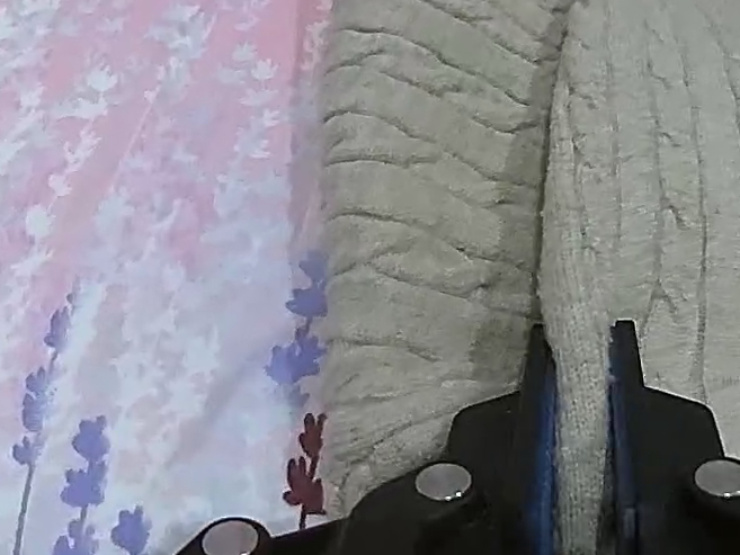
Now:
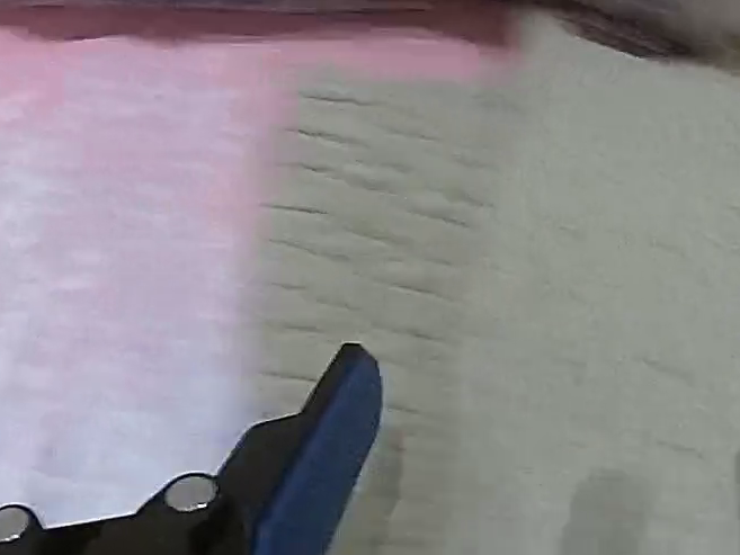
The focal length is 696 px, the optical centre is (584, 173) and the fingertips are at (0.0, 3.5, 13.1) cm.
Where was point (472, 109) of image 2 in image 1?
out of view
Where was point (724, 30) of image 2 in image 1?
out of view
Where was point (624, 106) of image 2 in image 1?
out of view
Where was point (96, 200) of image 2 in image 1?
[113, 21]
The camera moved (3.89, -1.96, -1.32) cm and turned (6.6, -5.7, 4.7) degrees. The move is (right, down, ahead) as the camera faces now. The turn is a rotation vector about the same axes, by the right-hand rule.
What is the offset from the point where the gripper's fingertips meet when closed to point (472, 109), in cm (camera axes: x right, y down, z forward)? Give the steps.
Match in image 1: out of view, so can't triangulate
Estimated depth ≈ 22.4 cm
Right of the camera = (x - centre x) · depth / focal length = (472 - 584) · 22.4 / 696 = -3.6 cm
Down from the camera = (y - centre y) · depth / focal length = (109 - 173) · 22.4 / 696 = -2.1 cm
Offset = (right, down, depth) - fingertips = (-3.6, -2.1, 22.4) - (0.0, 3.5, 13.1) = (-3.6, -5.6, 9.3) cm
Between the fingers? no
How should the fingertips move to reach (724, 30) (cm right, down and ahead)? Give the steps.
Match in image 1: out of view, so can't triangulate
Estimated depth ≈ 27.5 cm
Right of the camera ≈ 5.7 cm
Down from the camera ≈ -5.8 cm
Offset = (right, down, depth) - fingertips = (5.7, -5.8, 27.5) - (0.0, 3.5, 13.1) = (5.7, -9.3, 14.4) cm
Between the fingers? no
